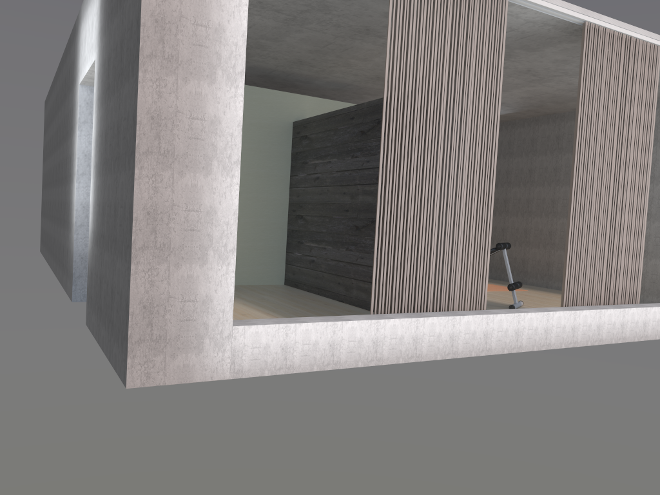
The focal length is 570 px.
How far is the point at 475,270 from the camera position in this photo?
4513 mm

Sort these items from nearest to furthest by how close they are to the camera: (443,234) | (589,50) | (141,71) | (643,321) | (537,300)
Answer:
(141,71) < (443,234) < (589,50) < (643,321) < (537,300)

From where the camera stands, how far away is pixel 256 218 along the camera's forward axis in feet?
24.1

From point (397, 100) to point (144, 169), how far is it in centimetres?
190

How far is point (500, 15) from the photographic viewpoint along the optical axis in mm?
4416

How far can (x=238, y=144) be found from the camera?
127 inches

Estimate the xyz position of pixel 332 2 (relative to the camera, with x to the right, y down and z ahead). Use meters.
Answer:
(0.02, -2.11, 4.92)

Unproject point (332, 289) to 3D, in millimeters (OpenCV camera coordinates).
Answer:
(33, 478, 6466)

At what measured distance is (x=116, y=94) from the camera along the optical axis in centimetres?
355

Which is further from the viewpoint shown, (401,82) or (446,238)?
(446,238)

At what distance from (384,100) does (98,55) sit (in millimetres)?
2210

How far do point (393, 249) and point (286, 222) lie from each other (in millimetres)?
3631

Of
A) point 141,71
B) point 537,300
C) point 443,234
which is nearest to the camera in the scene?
point 141,71

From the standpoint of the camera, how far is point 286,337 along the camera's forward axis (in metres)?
3.48

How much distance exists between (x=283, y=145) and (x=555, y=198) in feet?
14.7

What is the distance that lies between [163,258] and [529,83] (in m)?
5.81

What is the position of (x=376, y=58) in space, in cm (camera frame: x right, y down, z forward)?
(53, -216, 655)

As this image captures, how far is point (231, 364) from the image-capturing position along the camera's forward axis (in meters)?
3.32

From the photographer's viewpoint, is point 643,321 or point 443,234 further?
point 643,321

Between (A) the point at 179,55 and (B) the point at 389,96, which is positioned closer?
(A) the point at 179,55

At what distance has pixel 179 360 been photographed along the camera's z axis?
316 cm

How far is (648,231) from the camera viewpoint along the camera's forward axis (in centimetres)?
769

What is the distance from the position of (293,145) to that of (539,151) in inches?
170
